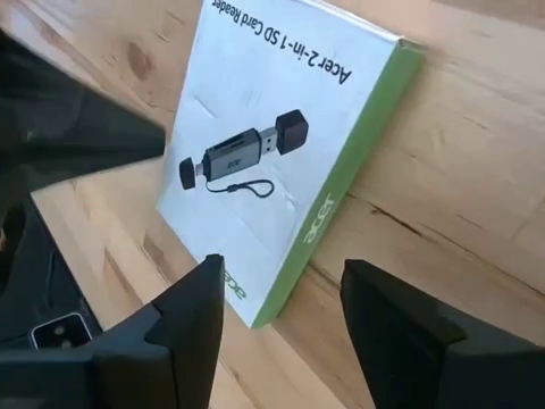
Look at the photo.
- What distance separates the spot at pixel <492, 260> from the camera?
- 99 mm.
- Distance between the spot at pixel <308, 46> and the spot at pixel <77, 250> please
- 332 mm.
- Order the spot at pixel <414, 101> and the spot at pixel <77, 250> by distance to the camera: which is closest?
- The spot at pixel <414, 101>.
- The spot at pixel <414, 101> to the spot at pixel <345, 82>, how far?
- 20 mm.
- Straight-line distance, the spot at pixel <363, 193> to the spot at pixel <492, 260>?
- 41 mm.
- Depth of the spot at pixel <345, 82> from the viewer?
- 107 mm.
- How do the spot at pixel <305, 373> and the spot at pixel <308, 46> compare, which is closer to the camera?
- The spot at pixel <308, 46>.
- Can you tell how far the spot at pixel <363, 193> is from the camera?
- 122 mm.
